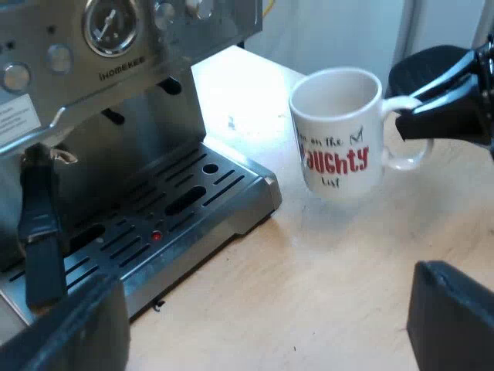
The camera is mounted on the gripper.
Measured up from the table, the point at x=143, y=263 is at 0.056 metres.
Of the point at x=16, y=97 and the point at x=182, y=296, the point at x=182, y=296 is lower.
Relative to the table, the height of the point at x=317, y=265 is 0.000 metres.
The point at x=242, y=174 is 0.058 metres above the table.
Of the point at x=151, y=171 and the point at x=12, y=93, the point at x=151, y=171 is lower.
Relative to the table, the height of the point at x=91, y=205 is 0.058 metres.
